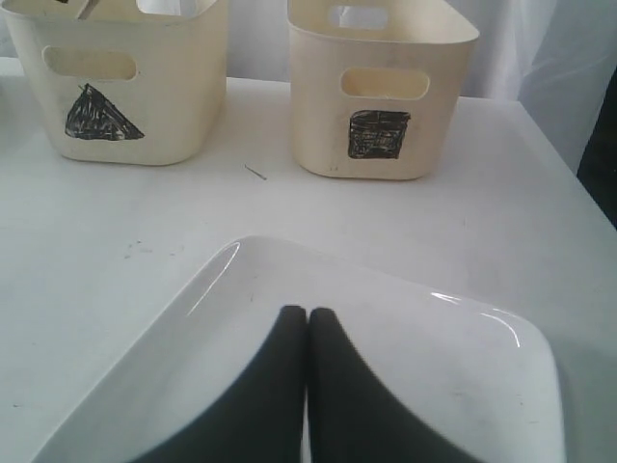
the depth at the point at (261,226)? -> Approximately 17.2 inches.
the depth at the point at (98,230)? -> Approximately 16.7 inches.
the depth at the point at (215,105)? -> Approximately 23.7 inches.
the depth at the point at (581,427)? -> Approximately 11.3 inches.
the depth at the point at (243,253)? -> Approximately 15.8 inches.
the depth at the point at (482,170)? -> Approximately 21.5 inches.
